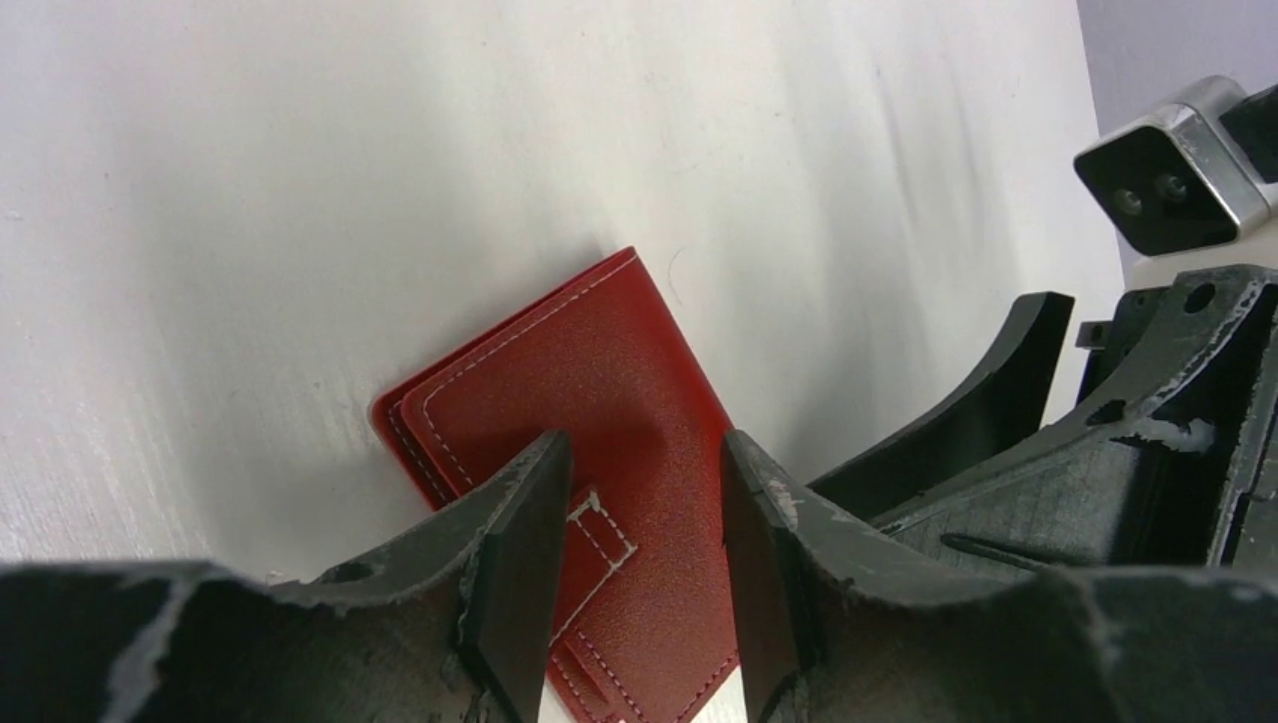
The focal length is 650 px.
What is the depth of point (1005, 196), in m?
0.346
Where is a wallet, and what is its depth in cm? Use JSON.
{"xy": [583, 368], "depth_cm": 15.7}
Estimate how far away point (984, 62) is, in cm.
34.1
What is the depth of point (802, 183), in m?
0.239
